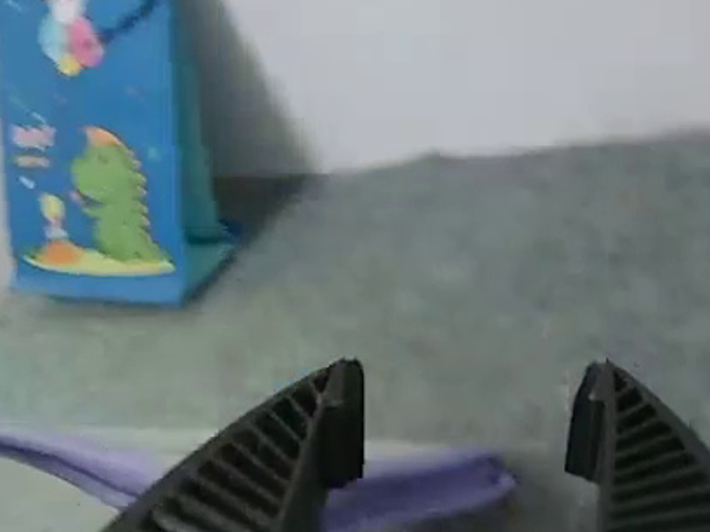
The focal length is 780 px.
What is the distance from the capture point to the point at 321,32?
1.695 feet

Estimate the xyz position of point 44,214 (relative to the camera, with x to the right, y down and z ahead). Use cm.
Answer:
(-23.5, -4.0, 61.9)

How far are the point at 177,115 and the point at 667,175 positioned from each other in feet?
1.02

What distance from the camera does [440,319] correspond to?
0.42 m

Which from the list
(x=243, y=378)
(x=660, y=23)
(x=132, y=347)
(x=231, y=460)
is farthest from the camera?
(x=132, y=347)

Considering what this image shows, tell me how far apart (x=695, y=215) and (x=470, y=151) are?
17.9 cm

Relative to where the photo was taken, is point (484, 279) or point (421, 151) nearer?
point (484, 279)

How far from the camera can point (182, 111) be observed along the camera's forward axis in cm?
52.3

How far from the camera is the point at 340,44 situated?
0.52 m

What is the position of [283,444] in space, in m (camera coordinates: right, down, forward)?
(-0.010, 0.024, 0.110)

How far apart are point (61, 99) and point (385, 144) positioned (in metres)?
0.23

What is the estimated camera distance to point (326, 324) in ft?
1.53

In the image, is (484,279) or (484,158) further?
(484,158)

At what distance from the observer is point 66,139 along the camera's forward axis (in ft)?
1.93

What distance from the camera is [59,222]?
24.03 inches

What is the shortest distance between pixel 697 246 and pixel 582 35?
0.14 m

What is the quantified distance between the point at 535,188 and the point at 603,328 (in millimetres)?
134

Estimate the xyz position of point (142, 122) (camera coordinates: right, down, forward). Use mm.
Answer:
(-142, -97, 540)

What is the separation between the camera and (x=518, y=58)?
46.5 centimetres

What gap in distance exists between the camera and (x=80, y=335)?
0.59 meters

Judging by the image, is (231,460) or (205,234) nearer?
(231,460)

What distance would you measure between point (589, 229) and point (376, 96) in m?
0.19

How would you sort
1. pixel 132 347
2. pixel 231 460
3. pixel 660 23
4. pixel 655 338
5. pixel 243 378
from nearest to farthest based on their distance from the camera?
pixel 231 460
pixel 655 338
pixel 660 23
pixel 243 378
pixel 132 347
